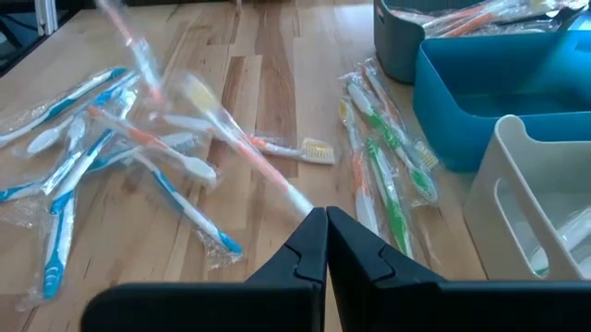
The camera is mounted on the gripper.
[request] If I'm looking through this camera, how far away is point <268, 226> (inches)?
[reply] 9.1 in
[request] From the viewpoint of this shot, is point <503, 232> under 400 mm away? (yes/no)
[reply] yes
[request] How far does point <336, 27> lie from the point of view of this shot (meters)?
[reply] 0.469 m
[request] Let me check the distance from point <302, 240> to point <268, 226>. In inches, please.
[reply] 6.3 in
